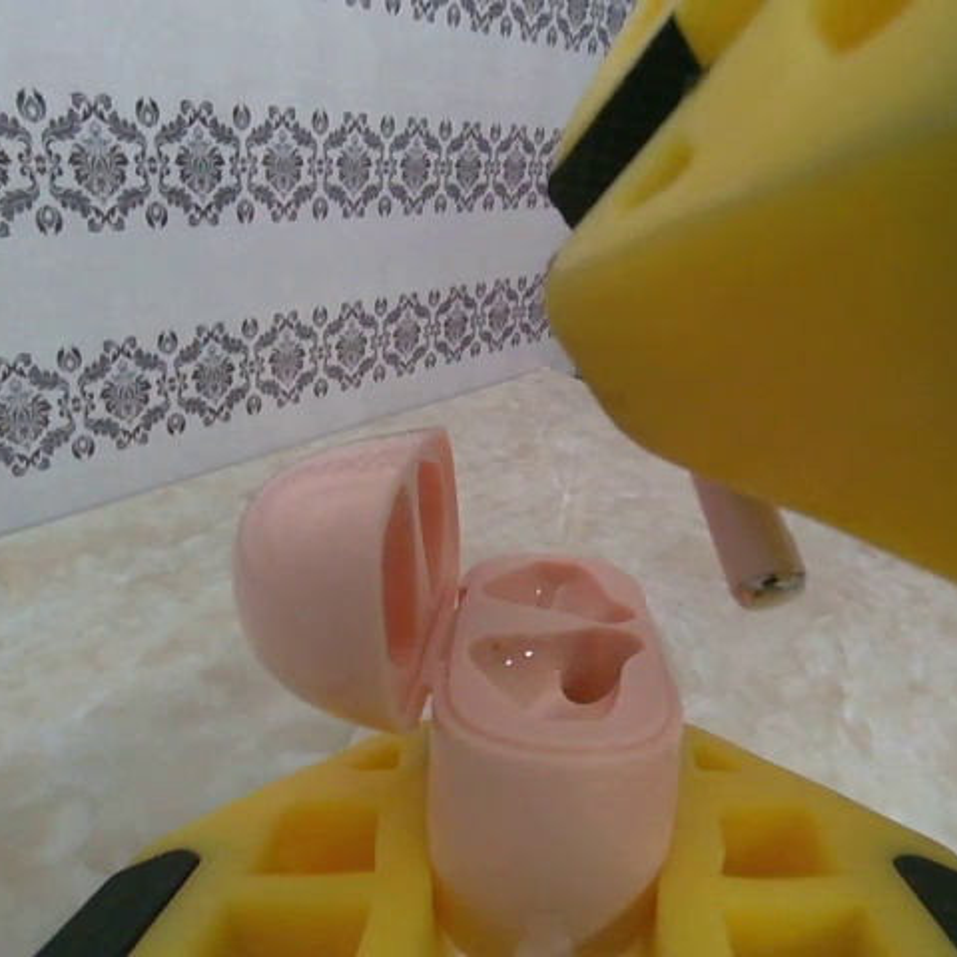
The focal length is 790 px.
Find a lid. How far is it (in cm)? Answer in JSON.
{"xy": [347, 549], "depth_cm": 6.0}
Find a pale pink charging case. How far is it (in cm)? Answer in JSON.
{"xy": [535, 656], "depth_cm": 7.4}
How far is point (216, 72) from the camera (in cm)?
45.4
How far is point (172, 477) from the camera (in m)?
0.528
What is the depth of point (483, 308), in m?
0.722
